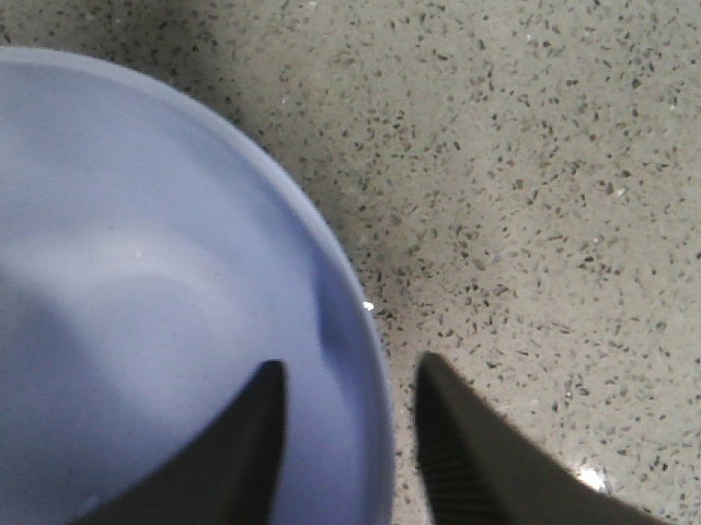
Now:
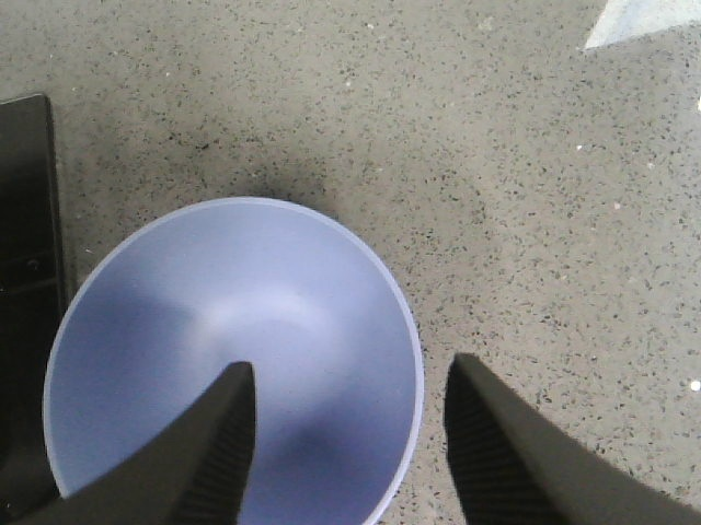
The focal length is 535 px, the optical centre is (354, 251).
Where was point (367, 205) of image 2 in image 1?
[291, 69]
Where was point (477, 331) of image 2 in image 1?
[474, 286]
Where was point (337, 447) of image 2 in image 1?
hidden
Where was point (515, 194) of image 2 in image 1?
[545, 47]
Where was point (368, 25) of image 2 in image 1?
out of view
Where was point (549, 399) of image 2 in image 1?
[587, 392]
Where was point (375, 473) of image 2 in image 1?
out of view
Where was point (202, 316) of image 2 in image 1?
[3, 275]
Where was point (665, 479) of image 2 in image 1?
out of view
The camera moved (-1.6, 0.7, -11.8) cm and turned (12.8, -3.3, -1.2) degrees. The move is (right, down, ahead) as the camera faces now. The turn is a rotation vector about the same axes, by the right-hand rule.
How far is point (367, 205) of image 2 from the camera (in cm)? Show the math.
In image 1: (291, 69)
Lens distortion: small
Without the rotation = (291, 69) rotated by (-12.8, 3.3, 1.2) degrees = (327, 195)
Shift in x = 327 - 367 = -40 px
Pixels from centre = 327 - 354 = -27 px
Depth = (focal length * move right - pixels from centre * move ahead) / shift = (535 * (-1.6) - (-27) * (-11.8)) / (-40) = (-856 - 318.6) / (-40) = -1174.6 / (-40) = 29.4 cm
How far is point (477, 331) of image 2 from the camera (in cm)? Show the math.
In image 1: (474, 286)
Lens distortion: small
Without the rotation = (474, 286) rotated by (-12.8, 3.3, 1.2) degrees = (511, 414)
Shift in y = 414 - 331 = 83 px
Pixels from centre = 414 - 251 = 163 px
Depth = (focal length * move down - pixels from centre * move ahead) / shift = (535 * 0.7 - 163 * (-11.8)) / 83 = (374.5 - (-1923.4)) / 83 = 2297.9 / 83 = 27.7 cm
